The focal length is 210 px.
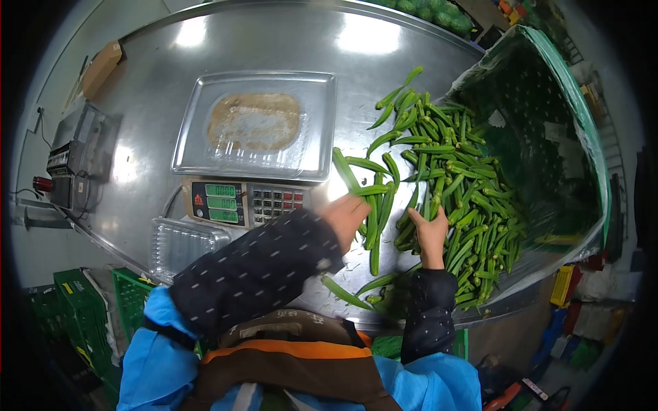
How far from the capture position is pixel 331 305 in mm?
470

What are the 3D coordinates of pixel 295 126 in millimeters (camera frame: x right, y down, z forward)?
(-68, -143, 385)

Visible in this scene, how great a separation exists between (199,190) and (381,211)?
1.374ft

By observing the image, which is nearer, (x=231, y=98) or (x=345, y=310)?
(x=231, y=98)

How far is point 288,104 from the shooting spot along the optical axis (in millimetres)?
384

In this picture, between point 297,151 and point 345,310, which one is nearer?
point 297,151

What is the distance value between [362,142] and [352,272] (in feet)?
1.04

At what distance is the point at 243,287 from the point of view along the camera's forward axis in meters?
0.21

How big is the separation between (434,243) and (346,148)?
0.30 m

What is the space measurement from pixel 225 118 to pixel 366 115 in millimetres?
351

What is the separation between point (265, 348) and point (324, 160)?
1.021ft

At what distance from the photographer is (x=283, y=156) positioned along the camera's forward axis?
0.38 metres

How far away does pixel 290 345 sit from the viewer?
0.712 feet

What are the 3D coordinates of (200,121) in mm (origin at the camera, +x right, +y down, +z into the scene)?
(-282, -173, 370)

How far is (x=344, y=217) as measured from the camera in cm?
28.8

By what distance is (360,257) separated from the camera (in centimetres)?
48.0

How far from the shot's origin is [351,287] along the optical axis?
0.47 meters

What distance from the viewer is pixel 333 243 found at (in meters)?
0.26

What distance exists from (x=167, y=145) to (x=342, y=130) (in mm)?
517

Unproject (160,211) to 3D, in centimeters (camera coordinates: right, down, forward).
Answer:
(-46.7, 2.8, 43.8)
